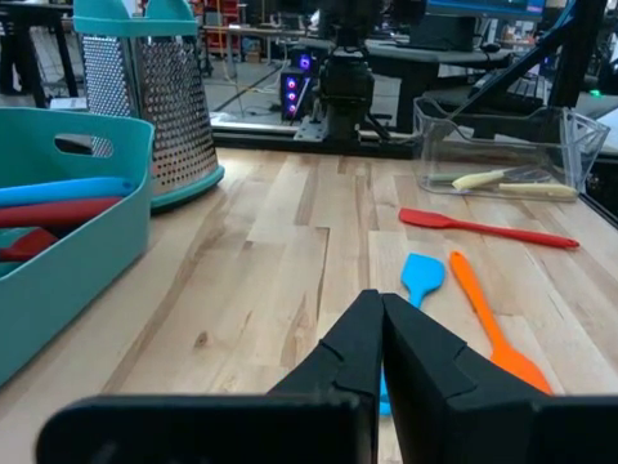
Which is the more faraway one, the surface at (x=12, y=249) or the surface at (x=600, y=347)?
The surface at (x=12, y=249).
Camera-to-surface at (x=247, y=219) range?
About 48.4 cm.
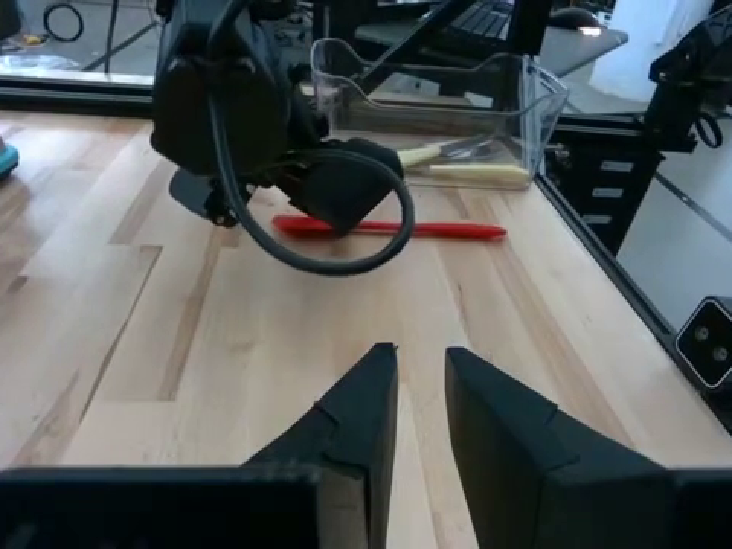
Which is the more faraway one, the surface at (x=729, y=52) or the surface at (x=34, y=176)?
The surface at (x=729, y=52).
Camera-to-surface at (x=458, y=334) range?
About 34.6 cm.
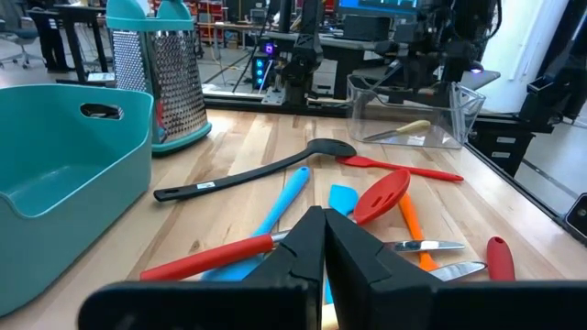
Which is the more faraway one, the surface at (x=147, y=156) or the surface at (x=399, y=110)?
The surface at (x=399, y=110).
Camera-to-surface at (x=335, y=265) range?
About 8.5 cm.
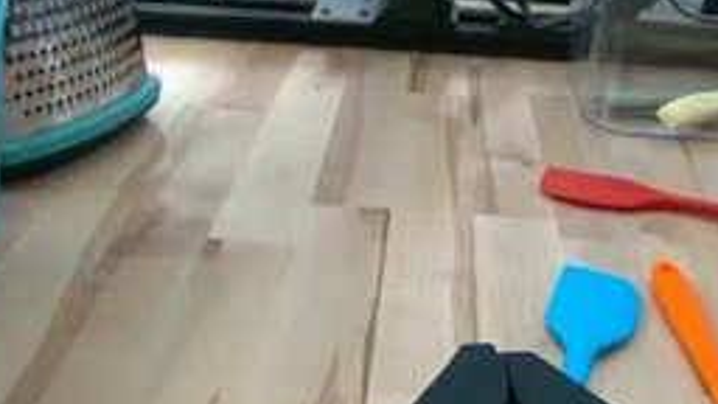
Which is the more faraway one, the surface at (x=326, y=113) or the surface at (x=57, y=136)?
The surface at (x=326, y=113).
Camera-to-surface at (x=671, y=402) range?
About 33.4 cm.
